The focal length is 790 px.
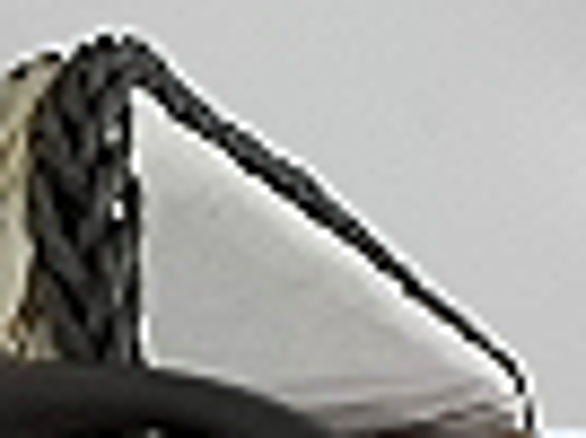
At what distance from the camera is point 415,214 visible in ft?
2.34

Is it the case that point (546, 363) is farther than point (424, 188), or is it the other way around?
point (546, 363)

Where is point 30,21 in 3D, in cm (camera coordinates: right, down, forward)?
(-15.2, -11.4, 45.1)

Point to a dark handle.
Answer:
(188, 407)

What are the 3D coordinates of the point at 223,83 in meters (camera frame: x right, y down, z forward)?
(-0.048, -0.093, 0.540)

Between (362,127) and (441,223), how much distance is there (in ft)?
0.52

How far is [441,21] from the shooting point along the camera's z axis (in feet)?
2.01

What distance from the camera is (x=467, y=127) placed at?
68.9cm

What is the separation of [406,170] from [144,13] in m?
0.28

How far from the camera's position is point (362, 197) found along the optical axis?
2.188 feet

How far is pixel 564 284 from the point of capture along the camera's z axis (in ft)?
2.95

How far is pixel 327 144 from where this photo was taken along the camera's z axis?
0.62 meters

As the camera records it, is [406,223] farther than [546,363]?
No

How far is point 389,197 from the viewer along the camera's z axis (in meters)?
0.68

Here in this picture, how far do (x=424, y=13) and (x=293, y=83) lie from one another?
0.12 metres

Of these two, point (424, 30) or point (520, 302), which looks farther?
point (520, 302)

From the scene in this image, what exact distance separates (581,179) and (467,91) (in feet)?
0.70

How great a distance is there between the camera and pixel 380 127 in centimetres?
63.7
